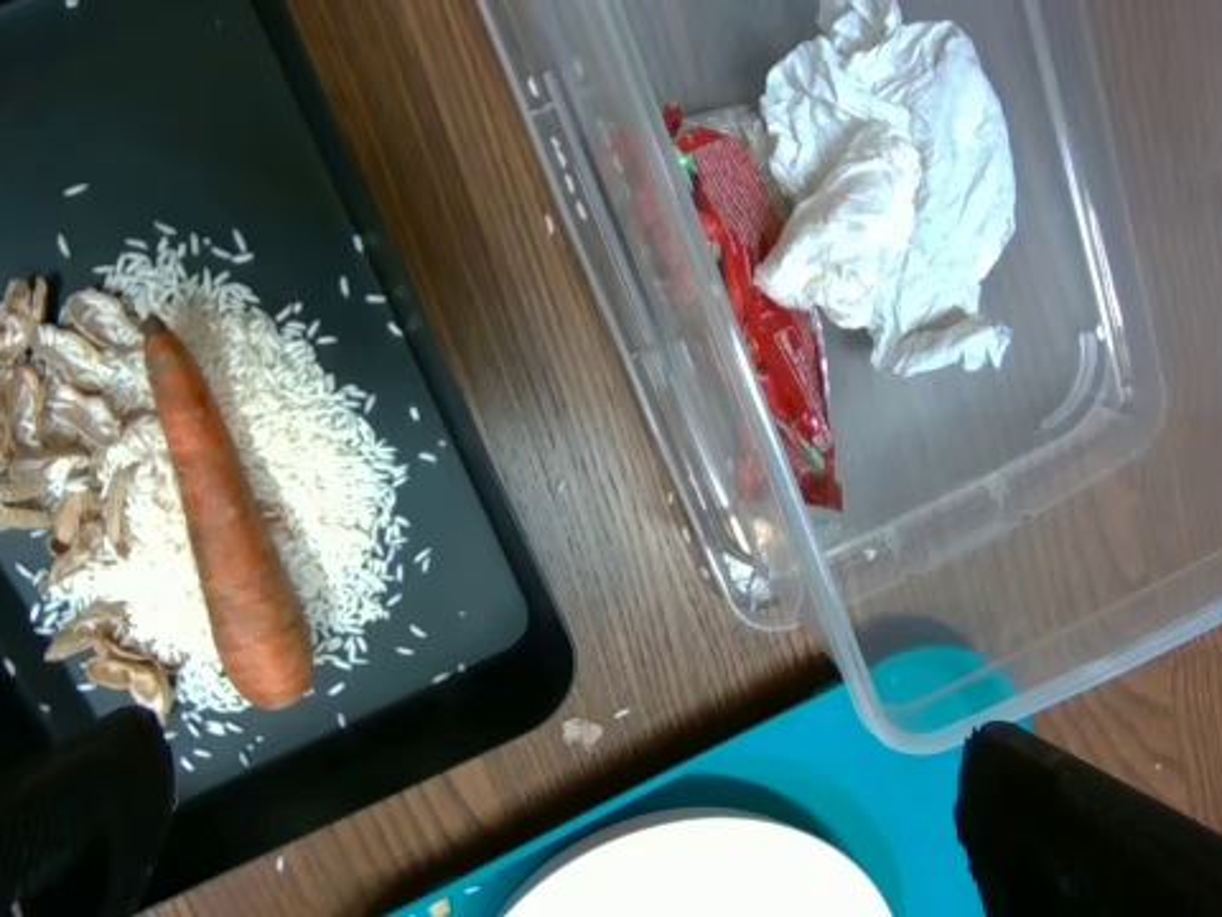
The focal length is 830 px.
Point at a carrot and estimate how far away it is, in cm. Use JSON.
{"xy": [255, 615], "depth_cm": 25.5}
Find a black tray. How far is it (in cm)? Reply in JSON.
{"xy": [166, 105], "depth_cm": 24.6}
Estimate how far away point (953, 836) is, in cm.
35.5
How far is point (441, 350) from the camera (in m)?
0.28
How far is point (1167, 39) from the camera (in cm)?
25.2
